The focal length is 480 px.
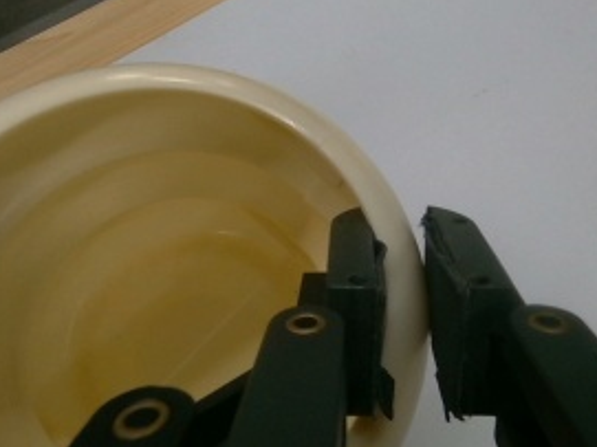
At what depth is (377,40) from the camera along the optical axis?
0.955 feet

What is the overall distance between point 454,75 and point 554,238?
0.369ft

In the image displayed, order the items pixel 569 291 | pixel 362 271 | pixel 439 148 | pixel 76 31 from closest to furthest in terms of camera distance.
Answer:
pixel 362 271 < pixel 569 291 < pixel 439 148 < pixel 76 31

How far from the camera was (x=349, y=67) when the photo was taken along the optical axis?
0.932 feet

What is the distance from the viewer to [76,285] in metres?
0.15

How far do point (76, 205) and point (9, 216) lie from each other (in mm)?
19

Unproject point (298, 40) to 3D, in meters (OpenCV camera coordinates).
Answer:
(0.001, -0.115, 0.301)

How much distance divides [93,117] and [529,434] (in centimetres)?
10.9

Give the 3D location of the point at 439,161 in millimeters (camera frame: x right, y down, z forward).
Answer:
(73, -32, 242)

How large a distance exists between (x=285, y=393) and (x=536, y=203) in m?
0.20

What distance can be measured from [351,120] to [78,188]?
162mm

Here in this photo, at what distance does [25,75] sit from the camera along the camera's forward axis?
13.94 inches

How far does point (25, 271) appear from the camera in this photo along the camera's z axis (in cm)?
13.6

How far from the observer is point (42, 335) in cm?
14.2

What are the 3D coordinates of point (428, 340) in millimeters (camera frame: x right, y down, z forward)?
(26, 23, 94)

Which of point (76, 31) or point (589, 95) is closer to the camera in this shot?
point (589, 95)

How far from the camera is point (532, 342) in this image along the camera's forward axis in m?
0.06

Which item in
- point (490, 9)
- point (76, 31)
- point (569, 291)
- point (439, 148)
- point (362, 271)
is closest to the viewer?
point (362, 271)

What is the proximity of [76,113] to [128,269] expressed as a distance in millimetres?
64

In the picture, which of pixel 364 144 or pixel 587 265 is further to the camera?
pixel 364 144

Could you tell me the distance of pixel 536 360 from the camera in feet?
0.20

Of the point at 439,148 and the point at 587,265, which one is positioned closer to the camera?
the point at 587,265

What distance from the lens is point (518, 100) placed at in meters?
0.25
